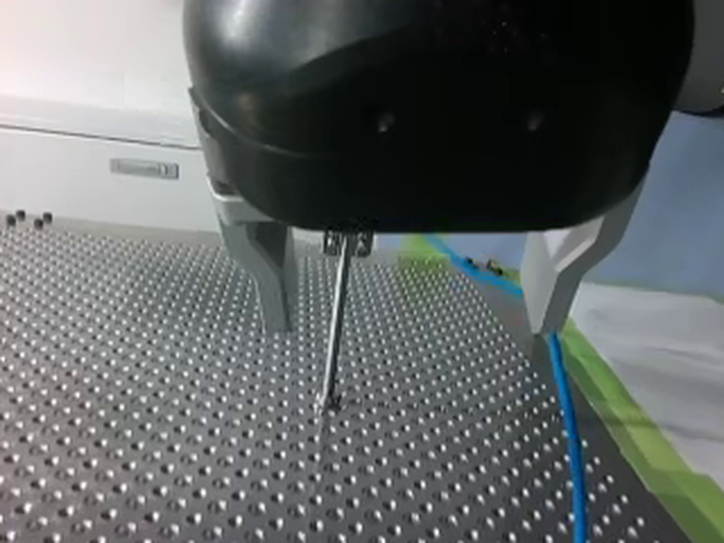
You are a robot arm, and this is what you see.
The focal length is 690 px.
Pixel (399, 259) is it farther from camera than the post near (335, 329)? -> Yes.
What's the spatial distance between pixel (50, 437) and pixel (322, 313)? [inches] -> ~11.1 in
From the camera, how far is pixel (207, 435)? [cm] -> 40.3 cm or so.
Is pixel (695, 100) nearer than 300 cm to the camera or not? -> Yes.
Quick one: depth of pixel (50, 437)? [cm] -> The camera is 38.1 cm from pixel (50, 437).
